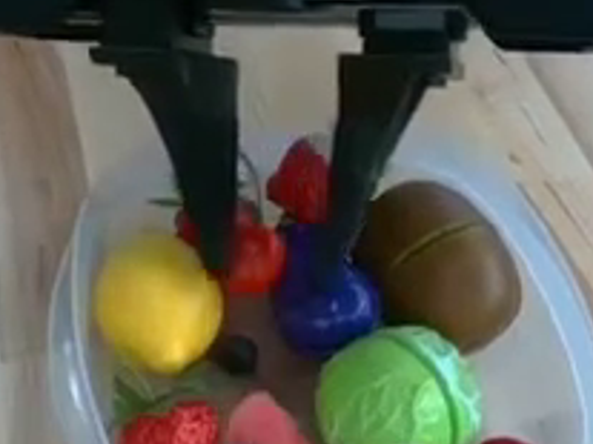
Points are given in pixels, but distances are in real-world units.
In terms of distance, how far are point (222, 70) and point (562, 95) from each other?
0.789 ft

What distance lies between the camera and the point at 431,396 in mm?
291

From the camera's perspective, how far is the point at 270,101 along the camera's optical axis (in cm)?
44.2

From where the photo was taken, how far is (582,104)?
0.469 m

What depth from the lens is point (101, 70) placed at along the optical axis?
17.40 inches

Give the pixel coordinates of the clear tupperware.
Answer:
[577,385]

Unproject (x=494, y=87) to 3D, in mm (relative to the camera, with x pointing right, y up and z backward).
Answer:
(95, 64, -470)

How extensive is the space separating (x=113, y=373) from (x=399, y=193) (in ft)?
0.391

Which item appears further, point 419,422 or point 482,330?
point 482,330

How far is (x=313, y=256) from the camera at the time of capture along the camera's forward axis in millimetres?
314

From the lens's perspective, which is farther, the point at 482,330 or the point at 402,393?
the point at 482,330

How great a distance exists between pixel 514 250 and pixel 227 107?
13.2 cm

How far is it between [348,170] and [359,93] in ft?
0.084

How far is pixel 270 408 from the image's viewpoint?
0.998 feet

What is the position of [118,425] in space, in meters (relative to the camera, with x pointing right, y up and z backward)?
(-0.060, -0.069, -0.306)

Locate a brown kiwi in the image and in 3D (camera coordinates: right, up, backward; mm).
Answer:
[442, 250], at (48, -10, -316)

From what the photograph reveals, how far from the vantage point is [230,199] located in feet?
0.993

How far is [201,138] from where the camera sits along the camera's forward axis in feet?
0.928
